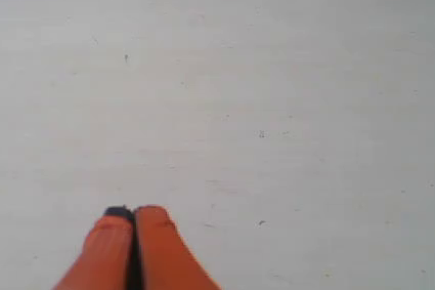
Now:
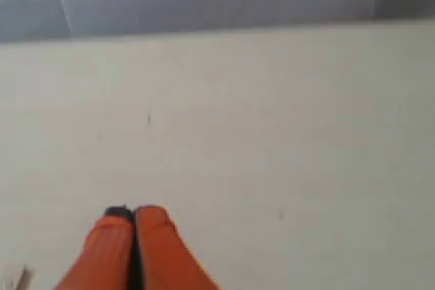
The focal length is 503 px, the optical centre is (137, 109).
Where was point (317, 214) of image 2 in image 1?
[300, 133]
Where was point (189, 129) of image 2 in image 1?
[168, 63]
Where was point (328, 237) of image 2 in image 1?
[310, 153]
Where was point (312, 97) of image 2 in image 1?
[298, 35]
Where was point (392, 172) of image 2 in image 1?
[380, 96]
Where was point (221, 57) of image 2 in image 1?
[204, 4]
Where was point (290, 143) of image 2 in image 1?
[273, 74]
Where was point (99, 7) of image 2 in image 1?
out of view
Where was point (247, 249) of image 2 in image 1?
[223, 165]
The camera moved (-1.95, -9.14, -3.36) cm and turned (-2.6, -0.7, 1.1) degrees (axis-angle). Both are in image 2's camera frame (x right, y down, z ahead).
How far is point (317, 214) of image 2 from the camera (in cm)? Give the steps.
Same point in image 1: (300, 133)
Lens distortion: small
Corrected for the turn = (300, 133) rotated by (2.6, 0.7, -1.1) degrees = (307, 107)
Disparity in y = 107 − 214 = -107 px
Pixels from centre = 107 − 109 = -2 px
Depth = (focal length × move down − pixels from centre × move ahead) ÷ disparity = (503 × (-9.14) − (-2) × (-3.36)) ÷ (-107) = (-4597.42 − 6.72) ÷ (-107) = -4604.14 ÷ (-107) = 43.0 cm
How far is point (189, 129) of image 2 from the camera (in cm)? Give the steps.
Same point in image 1: (168, 63)
Lens distortion: small
Corrected for the turn = (168, 63) rotated by (2.6, 0.7, -1.1) degrees = (173, 39)
Disparity in y = 39 − 129 = -90 px
Pixels from centre = 39 − 109 = -70 px
Depth = (focal length × move down − pixels from centre × move ahead) ÷ disparity = (503 × (-9.14) − (-70) × (-3.36)) ÷ (-90) = (-4597.42 − 235.2) ÷ (-90) = -4832.62 ÷ (-90) = 53.7 cm
